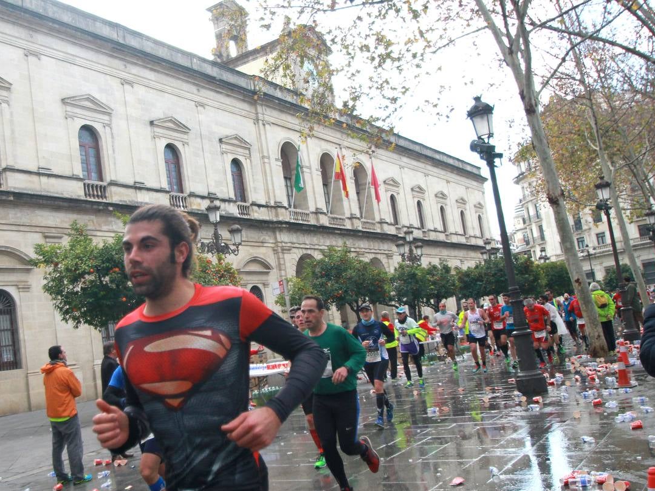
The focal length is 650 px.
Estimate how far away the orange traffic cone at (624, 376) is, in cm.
1007.0
